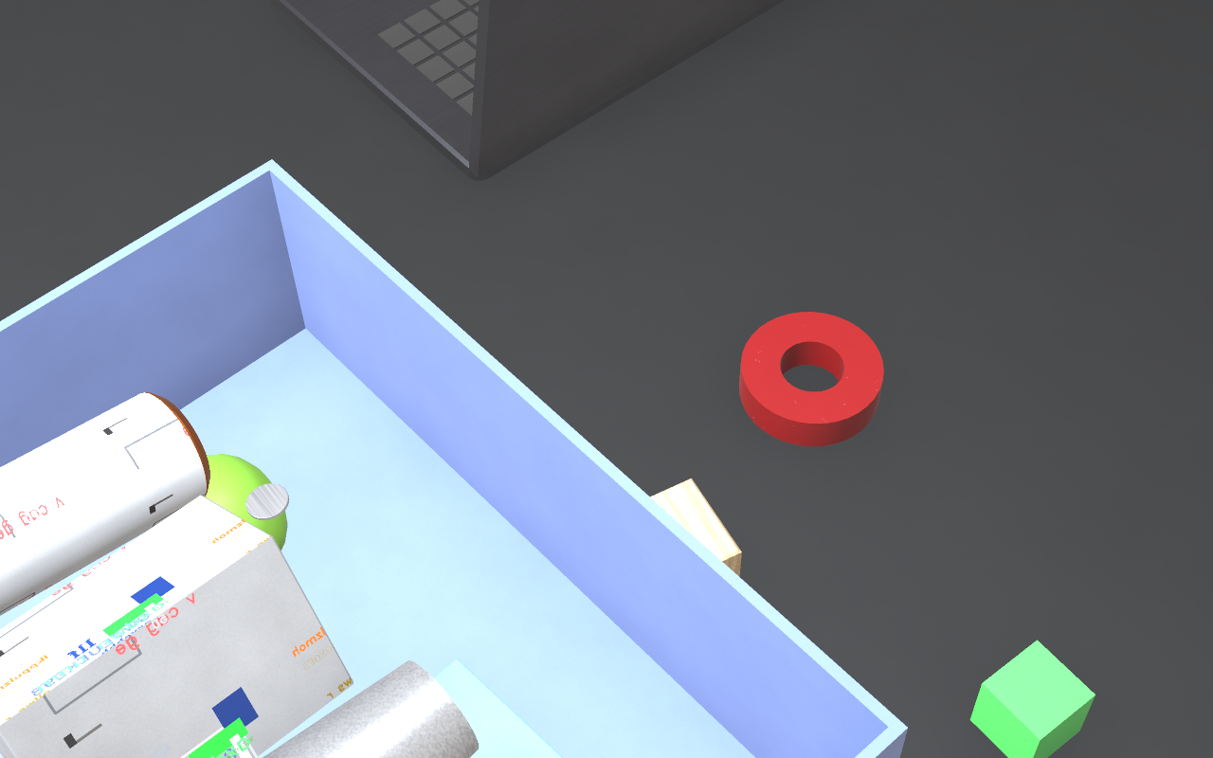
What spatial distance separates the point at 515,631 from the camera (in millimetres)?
817

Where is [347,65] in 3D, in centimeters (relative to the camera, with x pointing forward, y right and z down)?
(104.8, -15.2, -18.4)

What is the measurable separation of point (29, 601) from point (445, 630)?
0.196 metres

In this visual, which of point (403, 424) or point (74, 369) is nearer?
point (74, 369)

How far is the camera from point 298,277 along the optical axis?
891mm

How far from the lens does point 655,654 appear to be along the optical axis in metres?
0.801

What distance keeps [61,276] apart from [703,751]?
43.8cm

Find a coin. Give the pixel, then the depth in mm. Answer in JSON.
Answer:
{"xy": [267, 501], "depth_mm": 791}

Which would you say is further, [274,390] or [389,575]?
[274,390]

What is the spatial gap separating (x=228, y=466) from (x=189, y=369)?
0.323 feet

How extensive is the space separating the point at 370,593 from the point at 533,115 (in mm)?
293

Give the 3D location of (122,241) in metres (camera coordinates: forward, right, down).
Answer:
(0.972, -0.264, -0.075)

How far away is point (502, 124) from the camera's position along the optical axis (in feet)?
3.153

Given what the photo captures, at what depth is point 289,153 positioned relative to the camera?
3.318ft

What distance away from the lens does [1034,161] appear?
39.42 inches

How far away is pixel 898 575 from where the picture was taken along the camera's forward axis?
83.7 centimetres

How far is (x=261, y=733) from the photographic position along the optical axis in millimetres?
692

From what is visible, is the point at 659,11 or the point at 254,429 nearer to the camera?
the point at 254,429
